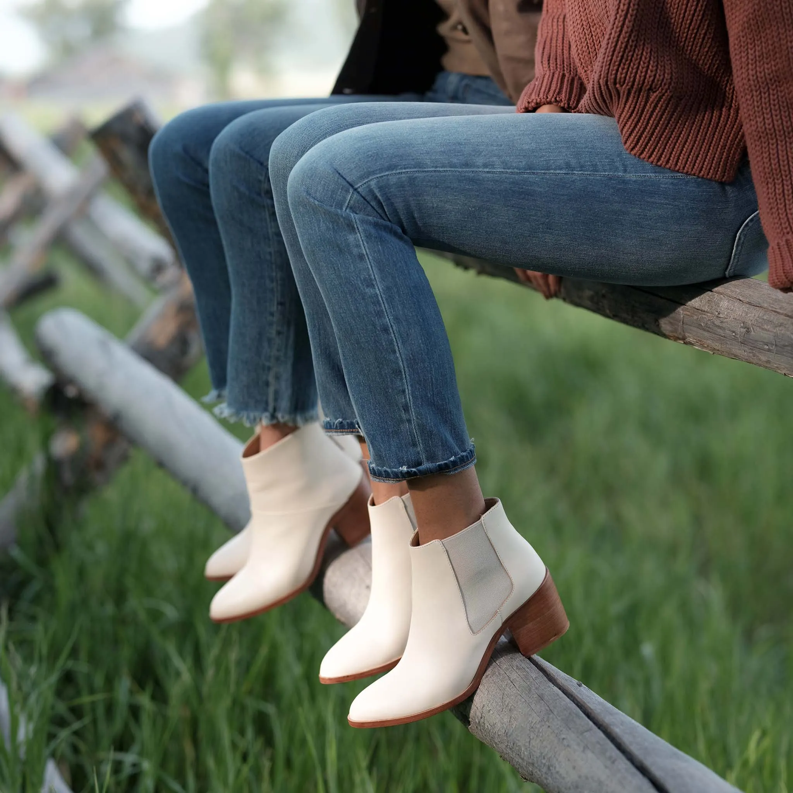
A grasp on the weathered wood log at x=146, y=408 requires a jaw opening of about 0.11 m.
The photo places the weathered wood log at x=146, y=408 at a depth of 1.98 m.
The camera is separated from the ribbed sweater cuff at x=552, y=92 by 1.37 m.
